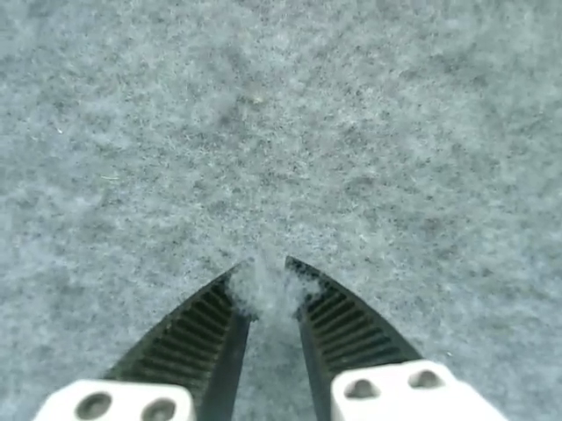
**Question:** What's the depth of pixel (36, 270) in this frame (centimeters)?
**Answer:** About 14.0 cm

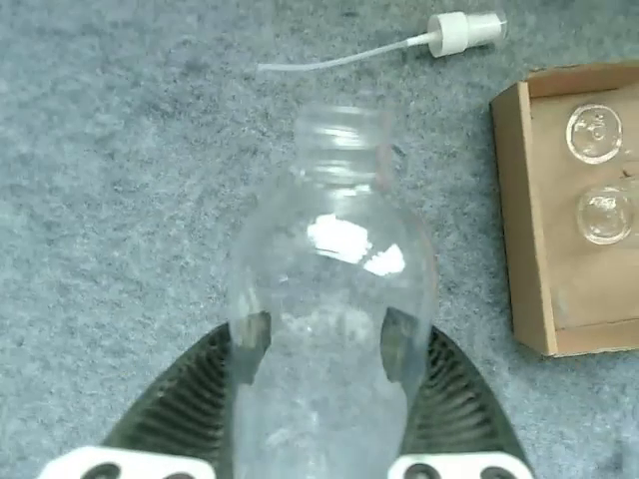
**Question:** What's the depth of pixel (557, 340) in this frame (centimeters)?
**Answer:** About 26.5 cm

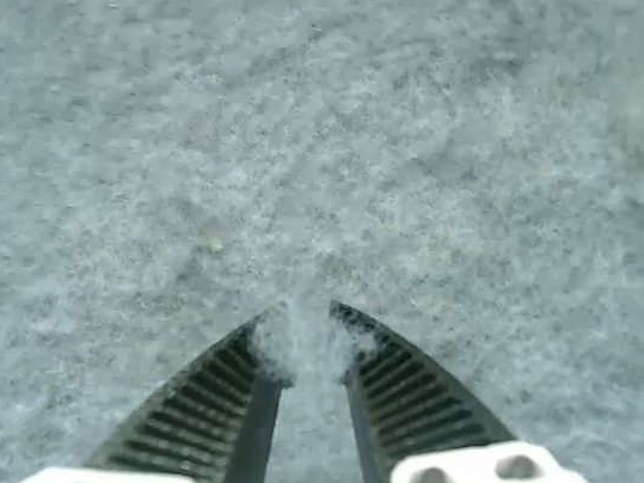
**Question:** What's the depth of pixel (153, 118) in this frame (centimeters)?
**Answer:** About 18.3 cm

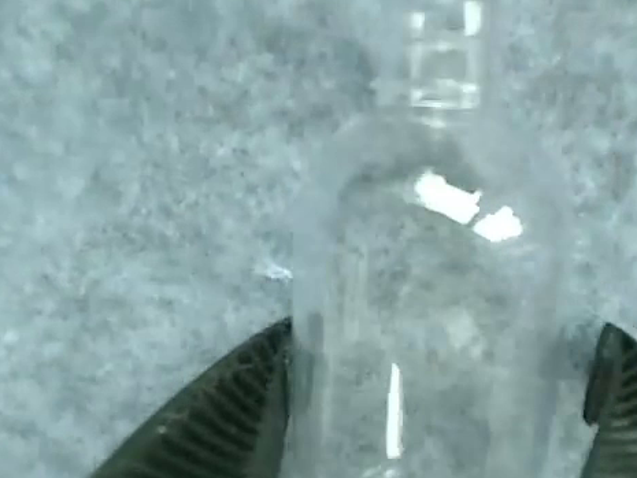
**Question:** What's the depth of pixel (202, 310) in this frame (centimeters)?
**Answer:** About 12.1 cm

